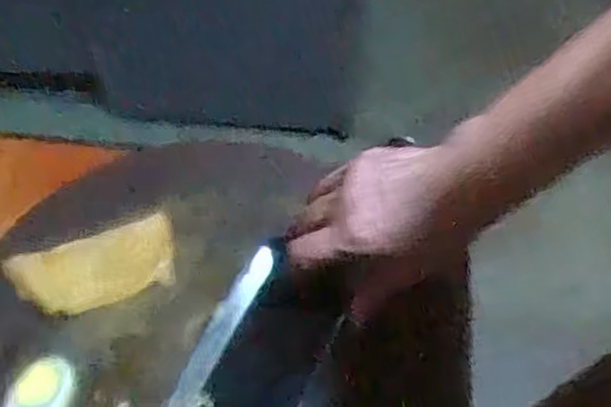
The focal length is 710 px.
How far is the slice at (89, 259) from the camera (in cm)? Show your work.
Opposite edges: (18, 293), (174, 245)
Real size ≈ 12.4 cm
Apparent size = sqrt((174 - 18)^2 + (293 - 245)^2) = 163 px
Depth = focal length * real size / apparent size = 710 * 12.4 / 163 = 54.0 cm
